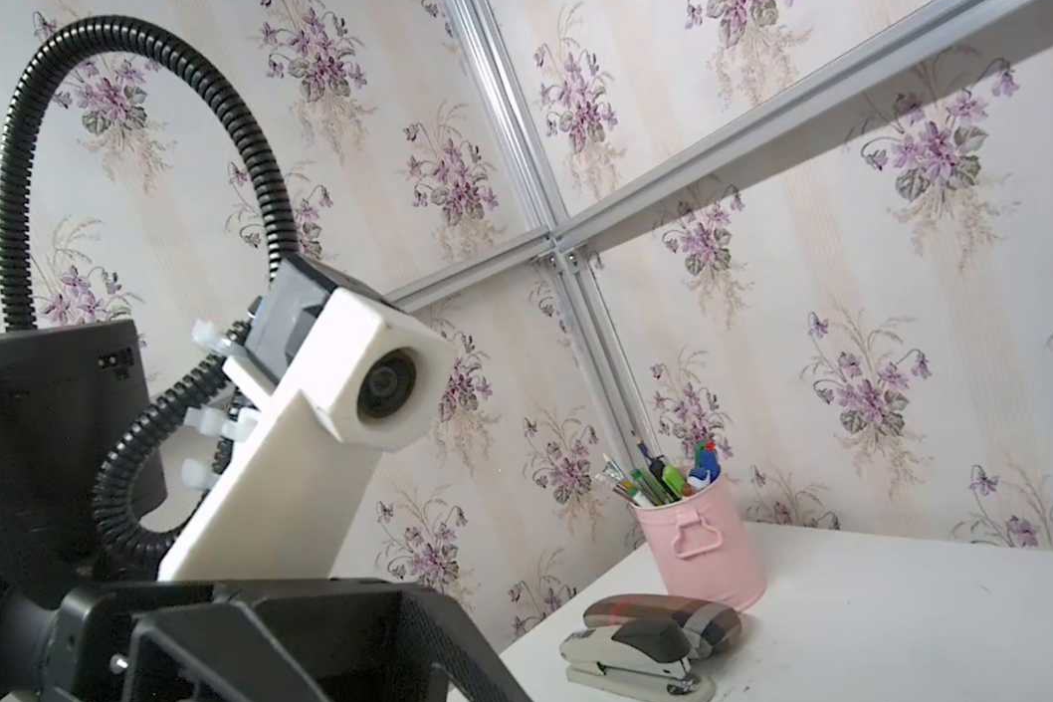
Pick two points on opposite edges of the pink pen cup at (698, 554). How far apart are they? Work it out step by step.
True size: about 8.5 cm
Edges: (659, 571), (746, 534)
Size in pixels = sqrt((746 - 659)^2 + (571 - 534)^2) = 95 px
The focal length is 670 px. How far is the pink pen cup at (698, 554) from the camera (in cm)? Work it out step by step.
Distance = focal length * true size / size in pixels = 670 * 8.5 / 95 = 59.9 cm
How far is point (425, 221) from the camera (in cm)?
81.5
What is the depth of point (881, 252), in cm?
58.0
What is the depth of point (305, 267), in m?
0.173
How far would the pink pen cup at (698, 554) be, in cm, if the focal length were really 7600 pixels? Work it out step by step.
Distance = focal length * true size / size in pixels = 7600 * 8.5 / 95 = 680.0 cm
